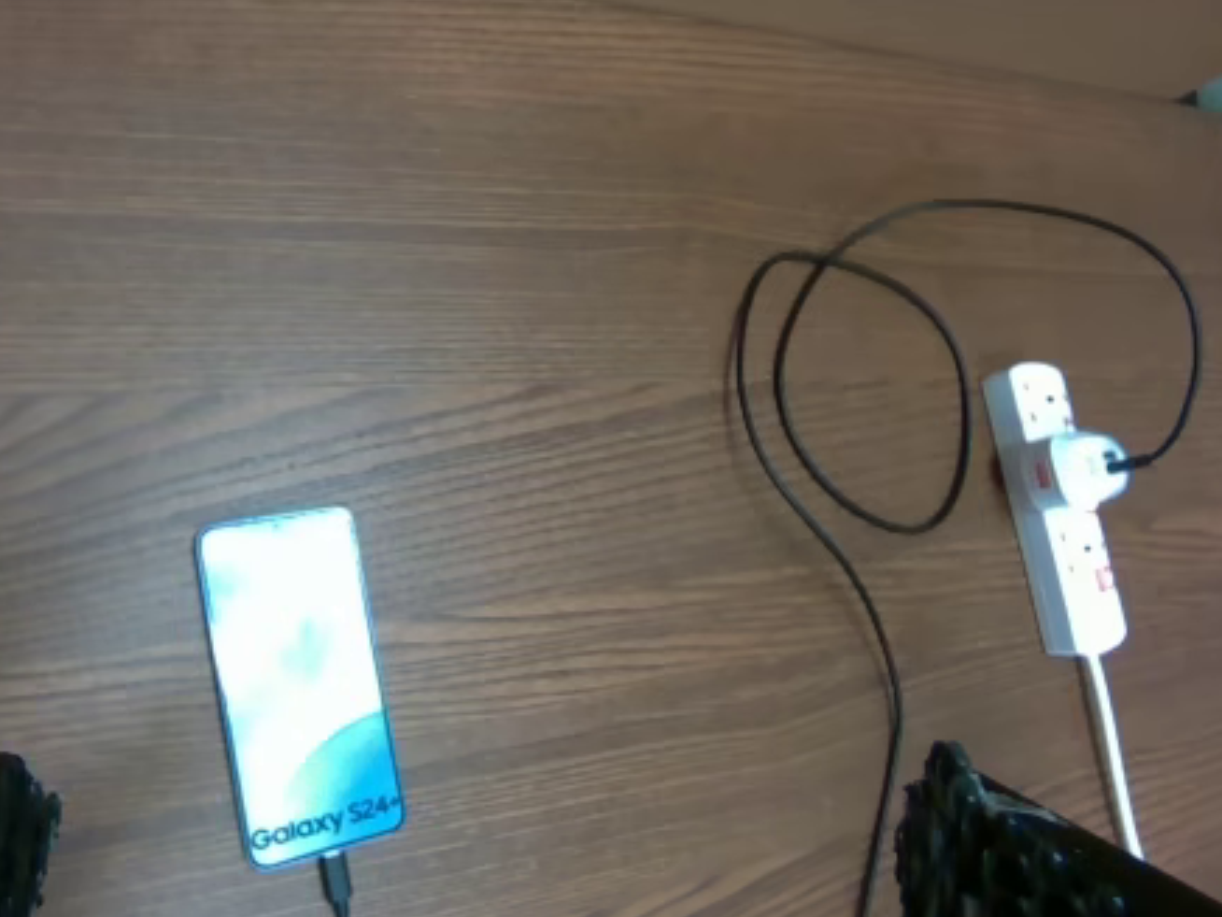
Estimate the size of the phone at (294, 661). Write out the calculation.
Physical size ~ 15.7 cm
Edge pixels: (269, 518), (329, 852)
Apparent size = sqrt((329 - 269)**2 + (852 - 518)**2) = 339 px
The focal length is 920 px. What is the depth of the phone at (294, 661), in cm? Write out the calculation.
Distance from the camera = focal length * physical size / apparent size = 920 * 15.7 / 339 = 42.6 cm
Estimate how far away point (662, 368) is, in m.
0.552
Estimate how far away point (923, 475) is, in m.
0.621
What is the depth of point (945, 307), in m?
0.660
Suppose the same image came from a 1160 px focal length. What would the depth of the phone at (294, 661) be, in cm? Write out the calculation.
Distance from the camera = focal length * physical size / apparent size = 1160 * 15.7 / 339 = 53.7 cm
